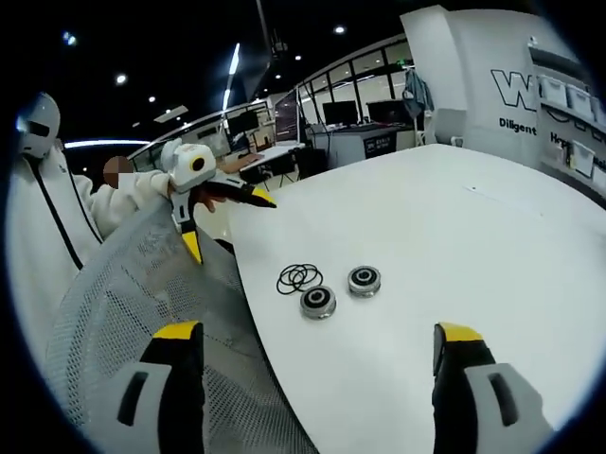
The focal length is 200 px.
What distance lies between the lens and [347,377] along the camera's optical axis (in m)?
0.15

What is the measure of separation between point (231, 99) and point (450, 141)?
16.447ft

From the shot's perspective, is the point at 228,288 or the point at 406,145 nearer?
the point at 228,288

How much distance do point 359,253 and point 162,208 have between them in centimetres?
32.5

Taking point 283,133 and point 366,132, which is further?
point 366,132

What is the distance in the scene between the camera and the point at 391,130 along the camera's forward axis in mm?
2014

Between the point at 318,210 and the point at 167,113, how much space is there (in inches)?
198.39

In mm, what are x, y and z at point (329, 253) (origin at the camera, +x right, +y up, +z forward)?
(27, -33, 325)

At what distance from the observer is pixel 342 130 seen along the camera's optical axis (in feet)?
7.46

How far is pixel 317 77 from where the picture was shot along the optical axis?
12.820 ft

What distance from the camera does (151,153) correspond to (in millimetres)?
3915

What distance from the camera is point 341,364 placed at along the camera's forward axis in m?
0.17

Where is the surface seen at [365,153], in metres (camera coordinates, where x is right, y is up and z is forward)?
(0.591, 0.889, 2.082)

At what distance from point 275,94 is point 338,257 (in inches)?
229.47

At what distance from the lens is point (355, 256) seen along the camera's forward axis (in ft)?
0.99

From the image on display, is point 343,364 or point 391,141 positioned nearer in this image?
point 343,364

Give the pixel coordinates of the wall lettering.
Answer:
(527, 124)

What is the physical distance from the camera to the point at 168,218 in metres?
0.26
